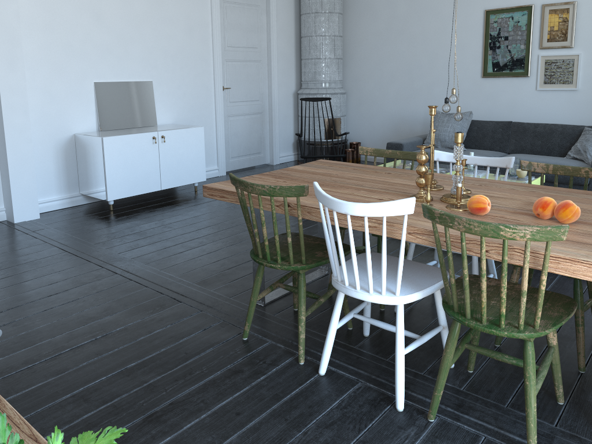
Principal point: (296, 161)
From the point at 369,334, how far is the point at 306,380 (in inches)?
18.8

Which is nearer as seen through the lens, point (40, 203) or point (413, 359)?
point (413, 359)

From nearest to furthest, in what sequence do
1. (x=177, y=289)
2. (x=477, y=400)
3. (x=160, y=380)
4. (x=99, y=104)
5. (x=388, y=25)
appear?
(x=477, y=400)
(x=160, y=380)
(x=177, y=289)
(x=99, y=104)
(x=388, y=25)

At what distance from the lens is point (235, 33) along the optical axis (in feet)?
21.9

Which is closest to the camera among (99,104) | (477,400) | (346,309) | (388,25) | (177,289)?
(477,400)

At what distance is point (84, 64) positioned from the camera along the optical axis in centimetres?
512

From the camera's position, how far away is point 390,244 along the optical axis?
3.86 metres

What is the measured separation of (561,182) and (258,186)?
12.3 feet

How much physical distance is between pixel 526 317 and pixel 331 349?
2.68ft

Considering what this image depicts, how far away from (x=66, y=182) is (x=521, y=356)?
4.39m

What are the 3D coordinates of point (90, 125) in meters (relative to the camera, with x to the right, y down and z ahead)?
(-2.11, -0.37, 5.23)

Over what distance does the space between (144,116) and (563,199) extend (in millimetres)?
4494

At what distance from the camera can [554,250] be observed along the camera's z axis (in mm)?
1606

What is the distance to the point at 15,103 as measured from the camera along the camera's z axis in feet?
14.7

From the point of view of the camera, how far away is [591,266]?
1.51 metres

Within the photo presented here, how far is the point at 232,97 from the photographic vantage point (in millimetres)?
6747

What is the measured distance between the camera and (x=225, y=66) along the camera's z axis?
6614mm

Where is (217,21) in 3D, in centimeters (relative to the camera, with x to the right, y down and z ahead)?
(-97, -174, 633)

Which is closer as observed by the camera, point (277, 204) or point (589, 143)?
point (277, 204)

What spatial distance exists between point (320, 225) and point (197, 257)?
979 millimetres

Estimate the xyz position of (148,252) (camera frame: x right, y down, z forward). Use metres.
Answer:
(-1.09, 0.67, 3.77)

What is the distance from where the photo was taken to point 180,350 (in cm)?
240

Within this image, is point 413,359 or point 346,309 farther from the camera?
point 346,309
